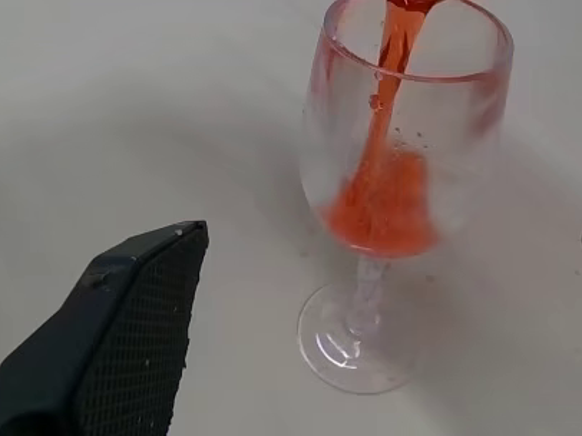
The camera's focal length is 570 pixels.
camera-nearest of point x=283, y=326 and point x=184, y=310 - point x=184, y=310
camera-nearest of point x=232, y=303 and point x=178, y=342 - point x=178, y=342
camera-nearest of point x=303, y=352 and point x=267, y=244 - point x=303, y=352
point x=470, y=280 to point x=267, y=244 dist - 116 mm
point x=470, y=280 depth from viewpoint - 311 mm
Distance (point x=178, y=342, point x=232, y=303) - 210 mm
